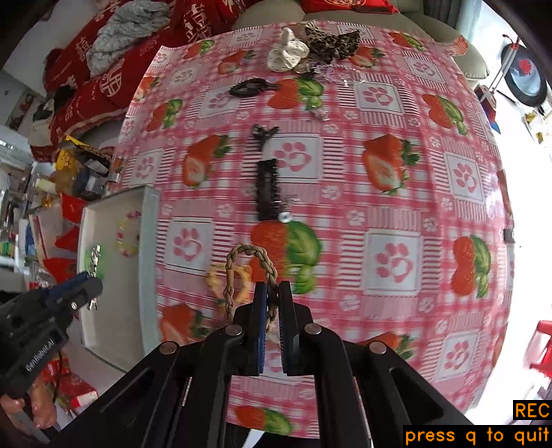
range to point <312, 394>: 7.9in
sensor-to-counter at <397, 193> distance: 8.5in
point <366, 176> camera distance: 9.1in
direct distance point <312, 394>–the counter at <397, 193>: 10.4in
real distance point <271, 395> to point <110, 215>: 15.5in
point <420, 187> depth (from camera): 8.3in
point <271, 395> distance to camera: 8.3in
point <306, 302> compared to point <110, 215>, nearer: Point <306, 302>
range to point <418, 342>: 7.2in
